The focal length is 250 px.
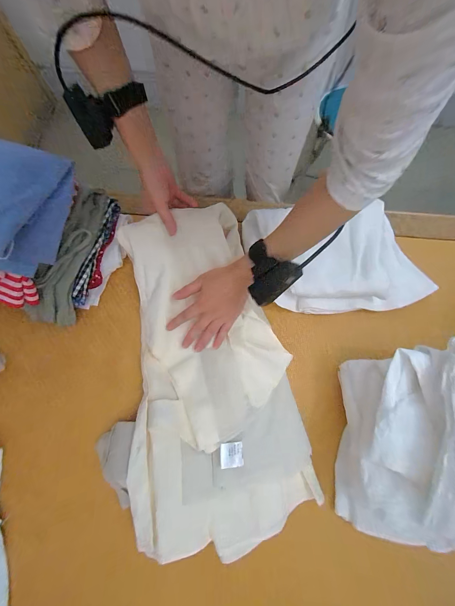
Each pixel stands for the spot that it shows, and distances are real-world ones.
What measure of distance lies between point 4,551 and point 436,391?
660 millimetres

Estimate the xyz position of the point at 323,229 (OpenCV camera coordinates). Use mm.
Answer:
(192, -147, 501)

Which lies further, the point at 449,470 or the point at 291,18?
the point at 449,470

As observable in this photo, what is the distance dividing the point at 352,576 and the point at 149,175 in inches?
29.45

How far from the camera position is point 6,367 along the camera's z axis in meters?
0.447

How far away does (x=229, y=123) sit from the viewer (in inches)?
19.33

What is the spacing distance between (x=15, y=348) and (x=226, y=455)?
0.426 meters

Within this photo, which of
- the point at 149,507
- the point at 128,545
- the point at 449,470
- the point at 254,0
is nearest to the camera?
the point at 254,0

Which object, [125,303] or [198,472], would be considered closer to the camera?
[198,472]

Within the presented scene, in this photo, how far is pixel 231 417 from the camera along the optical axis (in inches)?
14.78

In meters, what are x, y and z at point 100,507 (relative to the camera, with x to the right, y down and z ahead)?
(-0.208, 0.336, 0.411)

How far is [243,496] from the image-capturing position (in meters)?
0.350

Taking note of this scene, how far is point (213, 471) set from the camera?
1.176 ft

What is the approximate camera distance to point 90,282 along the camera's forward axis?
0.466 meters

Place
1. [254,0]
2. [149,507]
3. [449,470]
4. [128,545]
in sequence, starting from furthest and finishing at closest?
[128,545]
[149,507]
[449,470]
[254,0]

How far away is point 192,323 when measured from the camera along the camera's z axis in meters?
0.429

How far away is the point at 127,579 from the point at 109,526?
90 mm

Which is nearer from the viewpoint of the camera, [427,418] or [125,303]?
[427,418]

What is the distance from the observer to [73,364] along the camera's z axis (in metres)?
0.460

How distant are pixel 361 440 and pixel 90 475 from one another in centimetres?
43.1

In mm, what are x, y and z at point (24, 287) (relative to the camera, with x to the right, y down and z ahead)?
(-328, -25, 405)

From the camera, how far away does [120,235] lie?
1.445 ft

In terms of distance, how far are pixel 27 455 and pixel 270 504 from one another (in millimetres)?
394
